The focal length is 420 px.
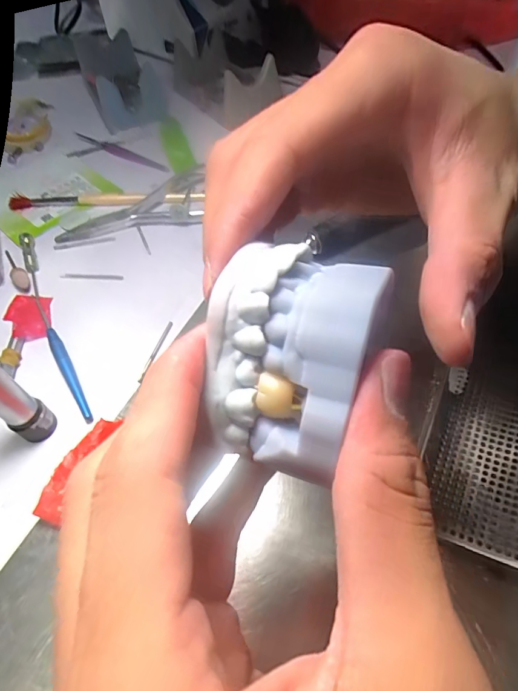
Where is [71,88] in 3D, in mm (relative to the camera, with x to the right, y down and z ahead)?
(-196, -269, 439)

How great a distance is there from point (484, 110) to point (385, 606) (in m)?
0.14

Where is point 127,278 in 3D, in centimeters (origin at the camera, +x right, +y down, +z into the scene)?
(-9.0, -4.6, 28.7)

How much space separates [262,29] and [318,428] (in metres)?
0.54

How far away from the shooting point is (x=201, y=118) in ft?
1.36

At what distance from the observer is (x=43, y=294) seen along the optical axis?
28.2cm

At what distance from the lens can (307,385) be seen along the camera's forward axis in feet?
0.32

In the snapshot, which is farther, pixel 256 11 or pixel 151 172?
pixel 256 11

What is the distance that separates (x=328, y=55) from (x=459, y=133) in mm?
438

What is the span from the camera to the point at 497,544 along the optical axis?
0.17 metres

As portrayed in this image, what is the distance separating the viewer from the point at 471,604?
0.17 meters

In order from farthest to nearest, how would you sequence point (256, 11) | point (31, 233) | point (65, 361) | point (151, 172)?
point (256, 11)
point (151, 172)
point (31, 233)
point (65, 361)

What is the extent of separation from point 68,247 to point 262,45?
0.35m

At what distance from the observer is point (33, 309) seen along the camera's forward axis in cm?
27.0

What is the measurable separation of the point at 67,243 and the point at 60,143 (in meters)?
0.14

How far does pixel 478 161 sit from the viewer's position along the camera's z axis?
13.1cm

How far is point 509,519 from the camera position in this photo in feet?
0.59

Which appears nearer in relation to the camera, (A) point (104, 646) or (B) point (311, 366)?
(A) point (104, 646)

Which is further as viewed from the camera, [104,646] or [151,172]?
[151,172]

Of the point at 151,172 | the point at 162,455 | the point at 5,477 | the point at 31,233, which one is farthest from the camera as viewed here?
the point at 151,172

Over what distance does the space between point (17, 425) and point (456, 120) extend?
22.4cm

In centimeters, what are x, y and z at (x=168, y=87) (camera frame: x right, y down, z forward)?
(-9.4, -27.0, 43.8)

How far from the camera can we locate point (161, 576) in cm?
7.1
